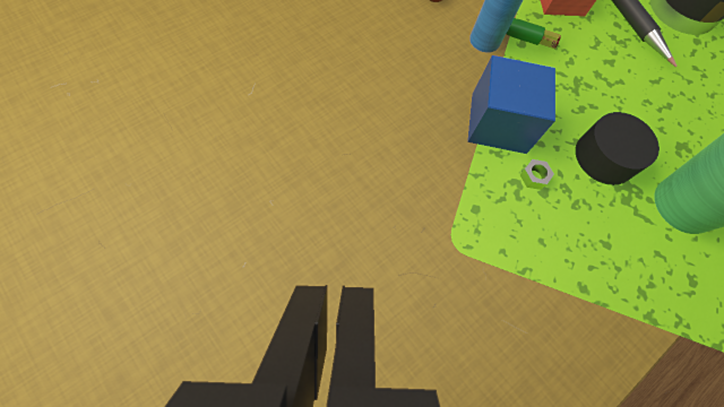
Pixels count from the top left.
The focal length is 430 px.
Input: Work out how far left or right the cylinder is from the claw. Tell me briefly.
Output: Estimate: 4.4 in right.
Input: Work out how far left or right the cap is from the claw. Tell me briefly.
Output: Estimate: 7.6 in right.
Input: Work out how far left or right the cube at (513,104) is from the claw. Tell me briefly.
Output: Estimate: 4.4 in right.
Input: Work out how far left or right the nut is from the claw. Tell me briefly.
Output: Estimate: 5.6 in right.
Input: Work out how far left or right the plug is from the claw. Tell me briefly.
Output: Estimate: 6.0 in right.
Input: Work out how far left or right the marker is from the claw. Tell me briefly.
Output: Estimate: 10.2 in right.
